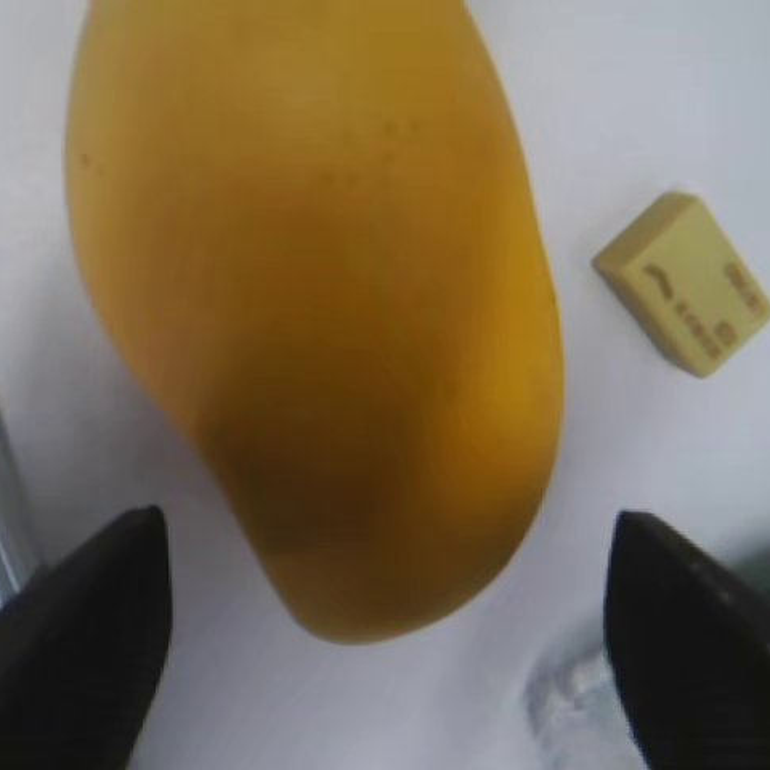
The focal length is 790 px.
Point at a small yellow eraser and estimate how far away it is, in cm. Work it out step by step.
Position in the image: (674, 265)
Endpoints: (637, 220), (739, 348)
Apparent size = √((739 - 637)² + (348 - 220)²) = 164 px
Actual size ≈ 3.4 cm
Depth = focal length × actual size / apparent size = 790 × 3.4 / 164 = 16.4 cm
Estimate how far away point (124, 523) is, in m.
0.111
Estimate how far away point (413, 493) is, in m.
0.107
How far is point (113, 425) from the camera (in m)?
0.148
